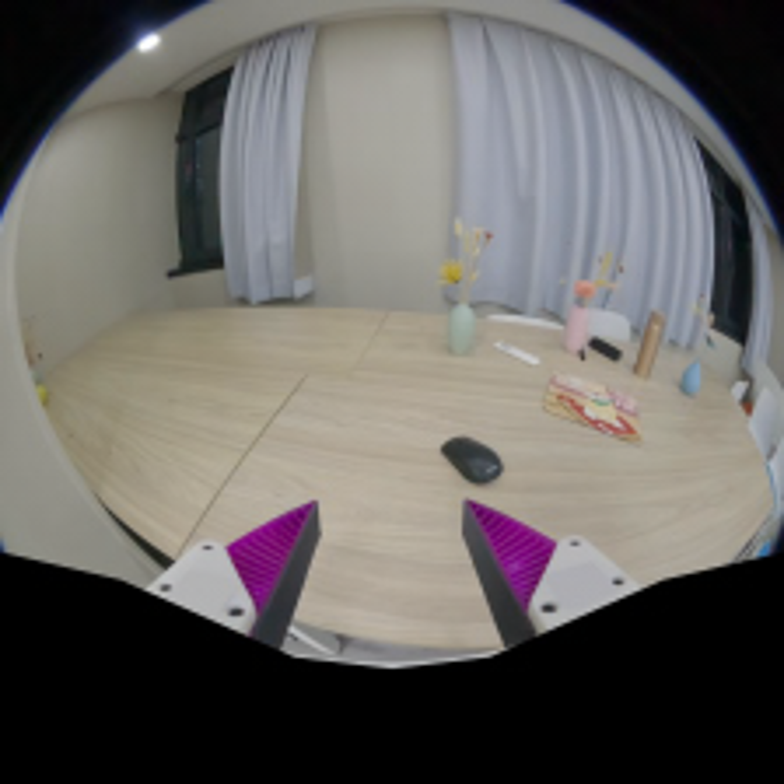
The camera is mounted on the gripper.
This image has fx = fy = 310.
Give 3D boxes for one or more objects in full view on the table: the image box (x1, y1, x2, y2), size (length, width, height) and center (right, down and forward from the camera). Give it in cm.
1. black computer mouse: [441, 438, 504, 483]; [9.8, 5.7, 3.1]; [12.2, 10.5, 45.4] cm

